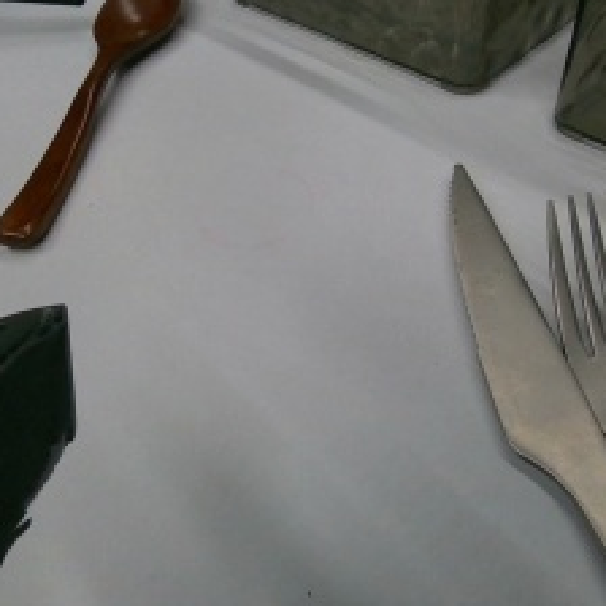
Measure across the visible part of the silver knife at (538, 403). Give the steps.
Actual size: about 2.0 cm
Edge pixels: (502, 422), (574, 385)
Apparent size = sqrt((574 - 502)^2 + (422 - 385)^2) = 81 px
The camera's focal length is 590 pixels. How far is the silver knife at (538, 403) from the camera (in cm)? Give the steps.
Depth = focal length * actual size / apparent size = 590 * 2.0 / 81 = 14.6 cm
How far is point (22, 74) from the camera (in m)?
0.276
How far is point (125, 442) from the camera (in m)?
0.148
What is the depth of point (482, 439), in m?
0.136
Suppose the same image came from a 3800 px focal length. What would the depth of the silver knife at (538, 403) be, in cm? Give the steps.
Depth = focal length * actual size / apparent size = 3800 * 2.0 / 81 = 93.8 cm
